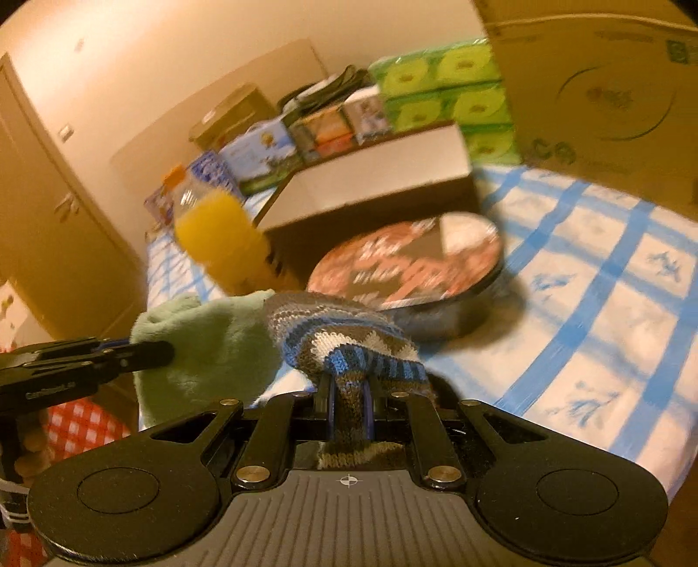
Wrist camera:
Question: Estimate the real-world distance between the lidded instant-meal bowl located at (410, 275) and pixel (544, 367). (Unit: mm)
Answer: 159 mm

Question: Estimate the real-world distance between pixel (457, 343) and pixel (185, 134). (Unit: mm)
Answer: 1760 mm

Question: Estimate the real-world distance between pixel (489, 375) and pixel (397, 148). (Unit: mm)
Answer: 444 mm

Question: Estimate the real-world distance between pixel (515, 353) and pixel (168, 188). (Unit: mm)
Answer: 408 mm

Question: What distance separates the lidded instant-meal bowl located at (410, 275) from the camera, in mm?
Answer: 307 mm

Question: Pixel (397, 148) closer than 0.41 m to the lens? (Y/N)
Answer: N

